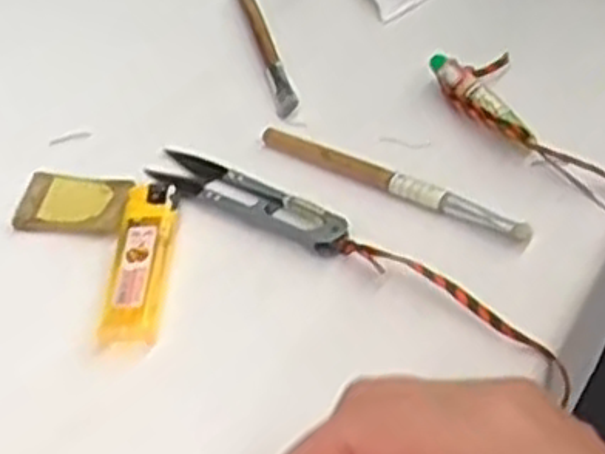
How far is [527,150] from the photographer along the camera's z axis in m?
0.42

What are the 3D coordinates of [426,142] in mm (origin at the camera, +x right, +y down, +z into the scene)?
(56, -38, 440)

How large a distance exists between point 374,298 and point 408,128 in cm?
9.9

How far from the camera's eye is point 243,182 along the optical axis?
430 mm

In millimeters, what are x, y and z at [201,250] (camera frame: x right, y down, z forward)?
(-41, 10, 405)

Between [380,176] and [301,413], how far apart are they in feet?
0.39

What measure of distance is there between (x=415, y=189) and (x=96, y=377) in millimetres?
149

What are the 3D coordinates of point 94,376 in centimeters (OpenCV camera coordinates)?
(-7.7, 5.5, 37.0)

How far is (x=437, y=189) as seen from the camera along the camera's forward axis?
1.336ft

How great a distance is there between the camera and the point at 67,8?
0.58 metres

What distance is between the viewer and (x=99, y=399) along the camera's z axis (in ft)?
1.19

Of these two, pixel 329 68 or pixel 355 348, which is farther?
pixel 329 68

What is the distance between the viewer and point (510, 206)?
410 millimetres

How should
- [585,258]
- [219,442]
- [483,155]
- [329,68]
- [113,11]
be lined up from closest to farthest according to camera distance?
[219,442]
[585,258]
[483,155]
[329,68]
[113,11]

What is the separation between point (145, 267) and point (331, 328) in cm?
7.8

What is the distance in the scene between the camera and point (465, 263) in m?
0.40

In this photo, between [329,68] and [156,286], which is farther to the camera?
[329,68]

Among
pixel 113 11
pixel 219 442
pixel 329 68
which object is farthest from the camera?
pixel 113 11

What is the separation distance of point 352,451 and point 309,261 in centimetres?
13.7

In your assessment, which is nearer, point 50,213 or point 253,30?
point 50,213

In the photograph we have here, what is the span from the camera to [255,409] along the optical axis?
35.5cm

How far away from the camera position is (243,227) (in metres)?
0.41

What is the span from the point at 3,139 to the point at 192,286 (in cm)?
14.6
